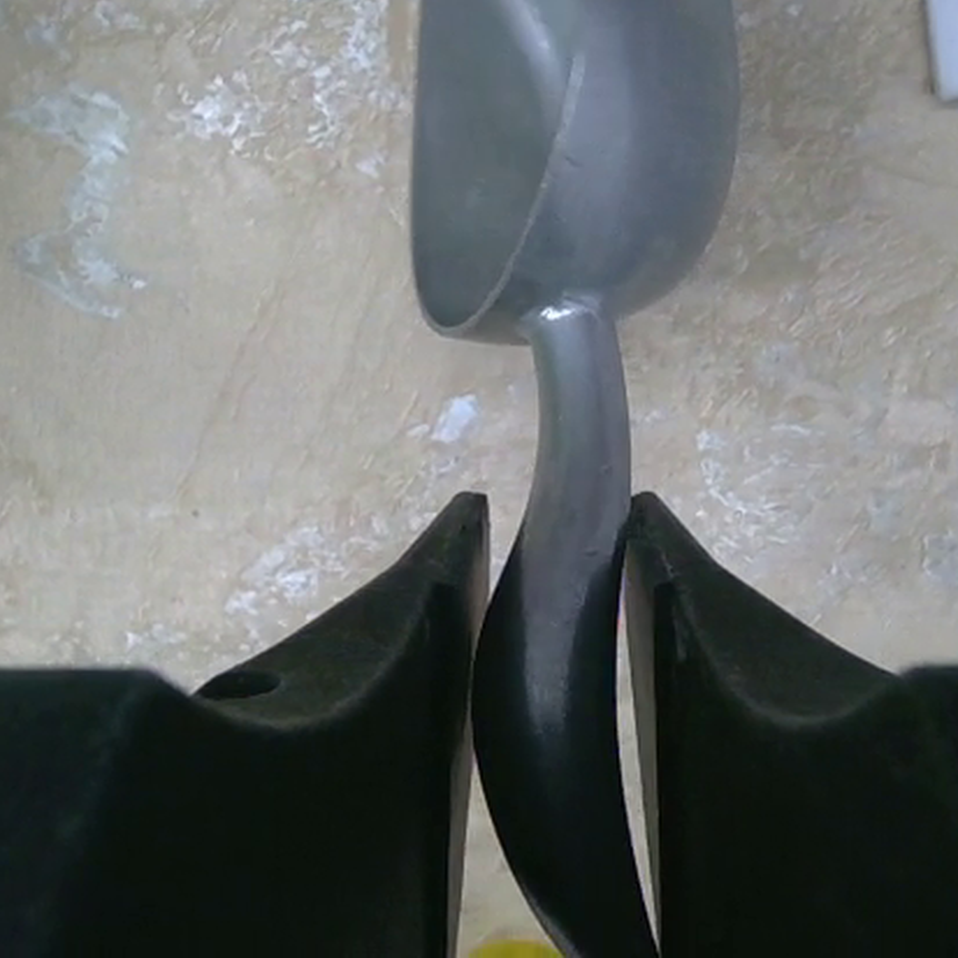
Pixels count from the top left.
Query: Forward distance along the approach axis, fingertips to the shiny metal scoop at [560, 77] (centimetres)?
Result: 3.5 cm more.
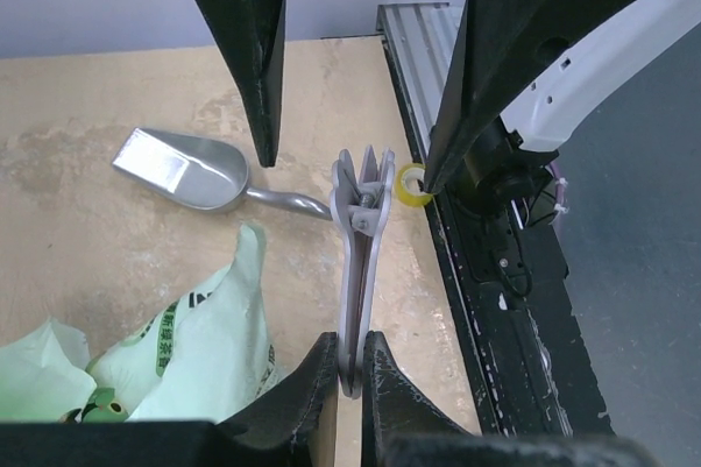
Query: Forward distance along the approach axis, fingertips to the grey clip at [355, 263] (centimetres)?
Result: 3.5 cm more.
